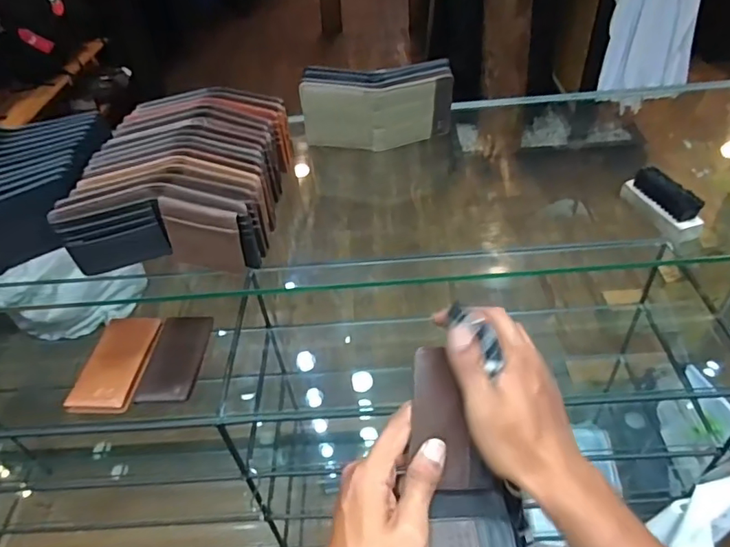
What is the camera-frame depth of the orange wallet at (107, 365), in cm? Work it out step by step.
Edge pixels: (141, 317), (93, 413)
Real size across the line of sight ≈ 17.5 cm
Size in the image = √((141 − 93)² + (413 − 317)²) = 107 px
Focal length ≈ 520 px
Depth = focal length × real size / size in the image = 520 × 17.5 / 107 = 85.0 cm
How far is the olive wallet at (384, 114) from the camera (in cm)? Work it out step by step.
Edge pixels: (302, 116), (450, 110)
Real size across the line of sight ≈ 20.9 cm
Size in the image = √((450 − 302)² + (116 − 110)²) = 148 px
Depth = focal length × real size / size in the image = 520 × 20.9 / 148 = 73.4 cm
